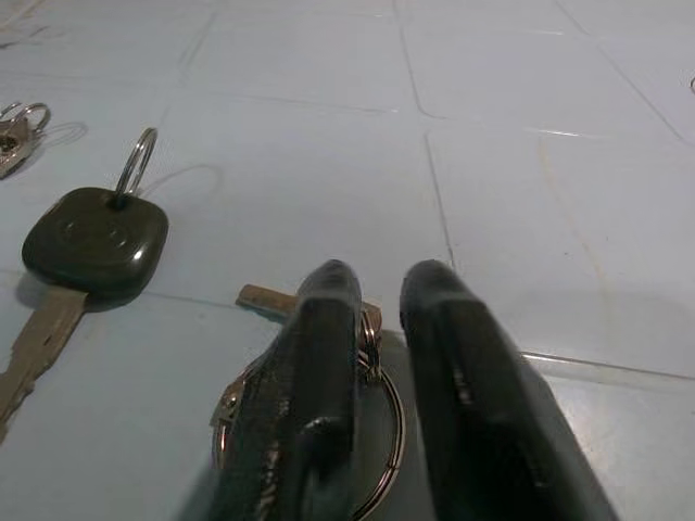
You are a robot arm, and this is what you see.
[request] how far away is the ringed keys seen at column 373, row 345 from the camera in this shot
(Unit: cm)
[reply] Around 11.0 cm.
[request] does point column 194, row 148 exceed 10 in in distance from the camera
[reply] Nope.
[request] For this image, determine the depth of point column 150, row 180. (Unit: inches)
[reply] Around 5.5 in.
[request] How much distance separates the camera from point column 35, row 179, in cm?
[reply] Around 13.0 cm.
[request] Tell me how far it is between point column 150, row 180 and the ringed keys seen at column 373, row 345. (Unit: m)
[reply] Around 0.089 m.
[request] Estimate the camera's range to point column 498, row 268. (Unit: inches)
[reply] Around 5.2 in.
